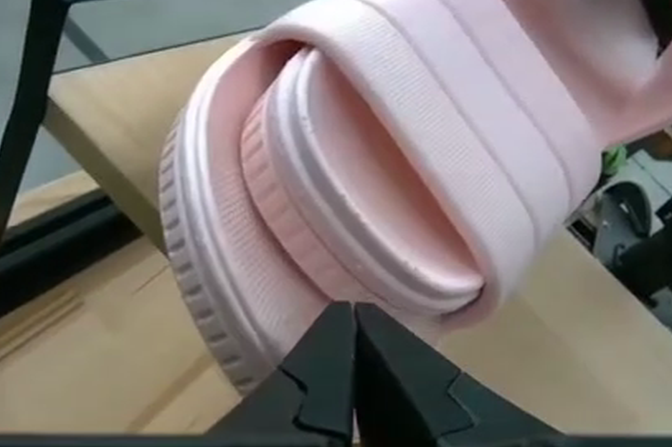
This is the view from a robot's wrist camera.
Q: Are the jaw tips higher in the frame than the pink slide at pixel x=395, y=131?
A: No.
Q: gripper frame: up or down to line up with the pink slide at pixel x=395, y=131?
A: Go up.
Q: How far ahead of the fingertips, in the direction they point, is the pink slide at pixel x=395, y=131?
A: That'd be 2.8 cm.
